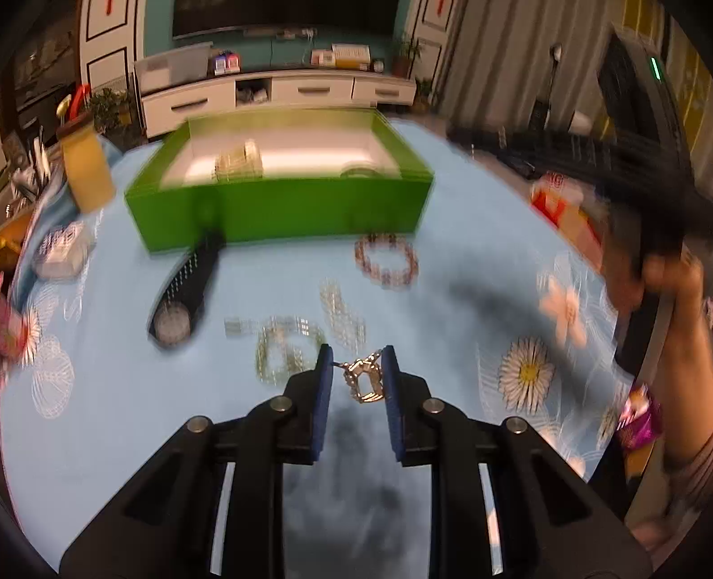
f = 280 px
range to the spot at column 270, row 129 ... 32.7 cm.
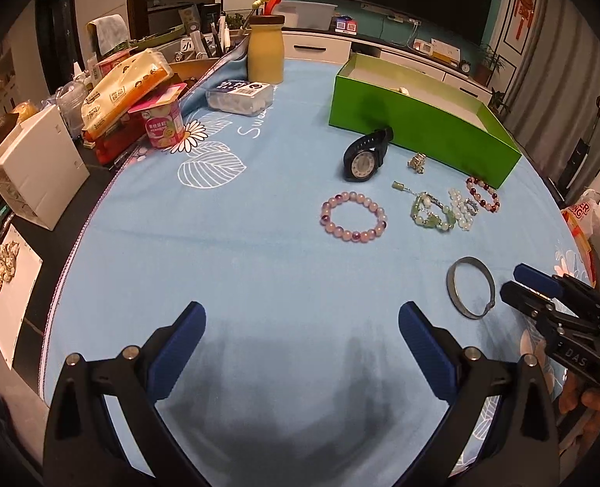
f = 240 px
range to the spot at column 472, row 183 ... 24.9 cm.
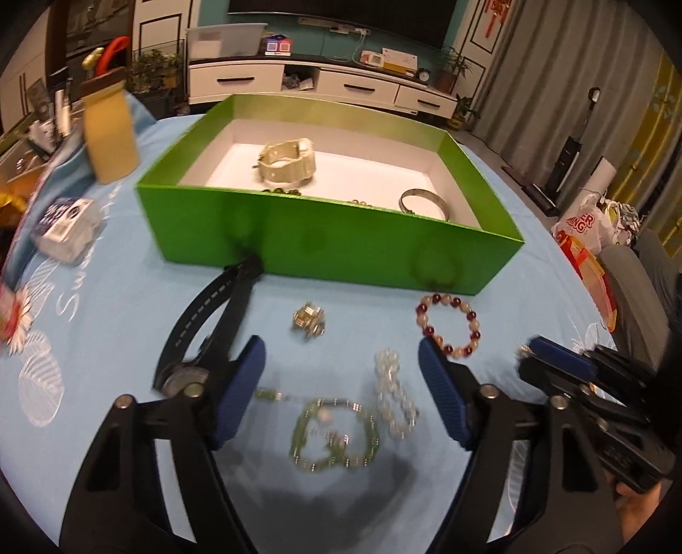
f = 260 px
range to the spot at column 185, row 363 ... 11.0 cm.
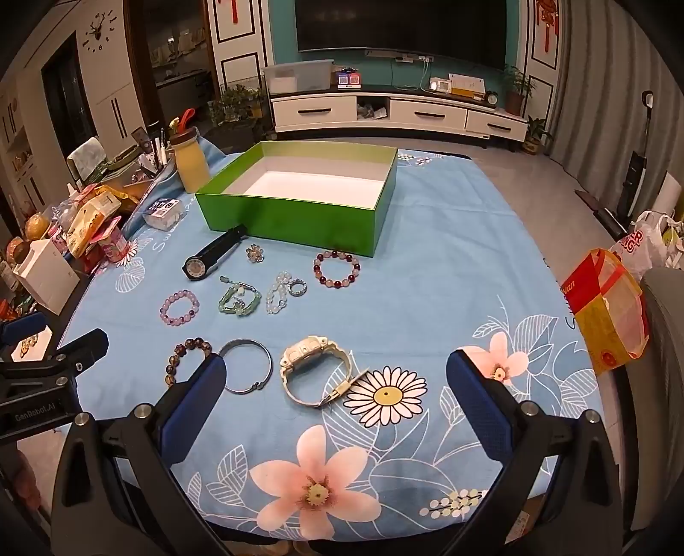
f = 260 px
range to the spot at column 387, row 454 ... 18.5 cm.
